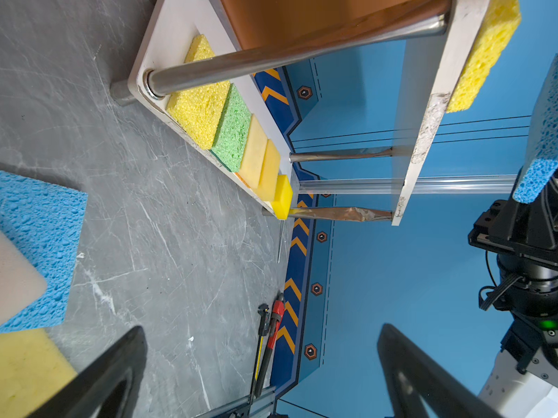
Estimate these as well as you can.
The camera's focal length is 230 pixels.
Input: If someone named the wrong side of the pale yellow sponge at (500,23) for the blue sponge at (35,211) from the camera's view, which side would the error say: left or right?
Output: Right.
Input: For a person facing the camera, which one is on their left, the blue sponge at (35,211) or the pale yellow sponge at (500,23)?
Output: The pale yellow sponge.
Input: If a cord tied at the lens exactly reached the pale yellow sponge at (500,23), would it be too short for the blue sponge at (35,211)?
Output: Yes.
